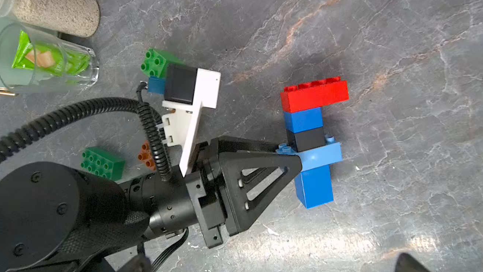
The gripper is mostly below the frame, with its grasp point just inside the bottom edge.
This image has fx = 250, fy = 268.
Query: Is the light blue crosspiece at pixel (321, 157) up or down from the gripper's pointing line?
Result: down
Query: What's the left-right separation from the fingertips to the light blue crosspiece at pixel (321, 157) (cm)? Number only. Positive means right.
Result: 4.8
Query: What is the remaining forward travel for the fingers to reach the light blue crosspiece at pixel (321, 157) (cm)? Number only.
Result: 15.2
